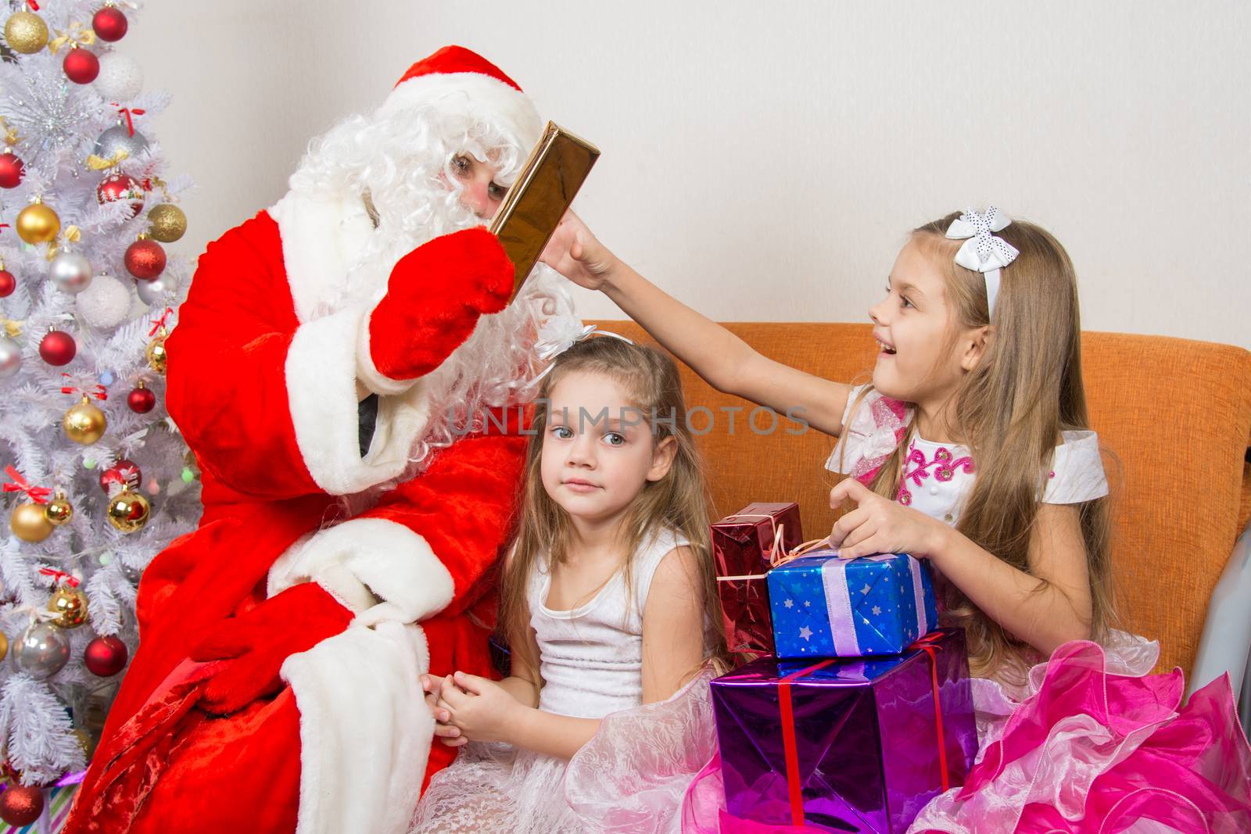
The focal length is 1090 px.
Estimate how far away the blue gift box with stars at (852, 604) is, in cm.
124.6
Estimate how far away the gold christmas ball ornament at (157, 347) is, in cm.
227.1
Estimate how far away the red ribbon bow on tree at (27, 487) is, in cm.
221.5
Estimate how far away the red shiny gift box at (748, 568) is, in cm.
139.6
